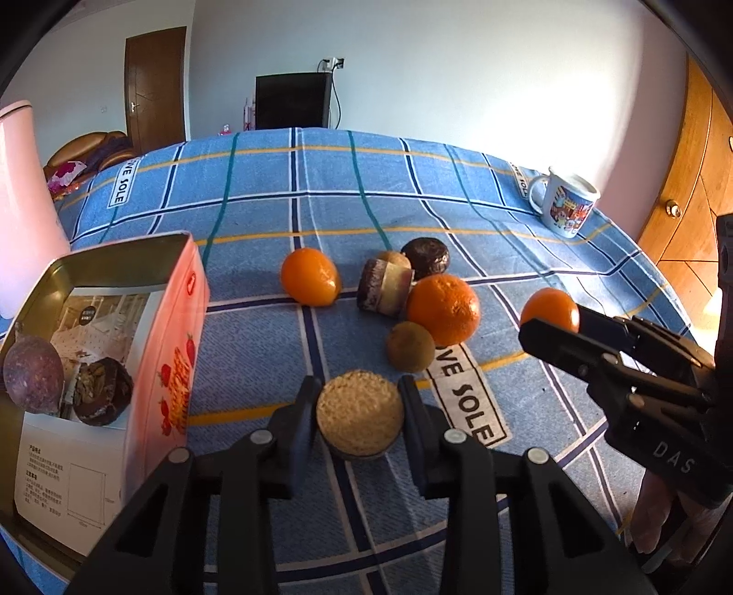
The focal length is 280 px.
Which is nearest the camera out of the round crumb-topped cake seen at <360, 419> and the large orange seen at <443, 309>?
The round crumb-topped cake
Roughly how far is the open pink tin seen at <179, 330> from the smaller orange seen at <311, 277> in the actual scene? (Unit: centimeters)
8.2 cm
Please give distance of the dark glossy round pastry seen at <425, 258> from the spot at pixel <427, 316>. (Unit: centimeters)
6.7 cm
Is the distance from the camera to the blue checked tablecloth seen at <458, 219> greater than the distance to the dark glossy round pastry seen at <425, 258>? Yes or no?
Yes
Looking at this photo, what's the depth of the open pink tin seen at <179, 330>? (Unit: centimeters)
12.0 cm
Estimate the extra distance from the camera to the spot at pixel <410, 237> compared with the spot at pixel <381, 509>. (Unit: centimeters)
15.4 cm
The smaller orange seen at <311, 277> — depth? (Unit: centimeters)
16.4 cm
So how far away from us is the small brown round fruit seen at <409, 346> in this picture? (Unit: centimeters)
14.4 cm
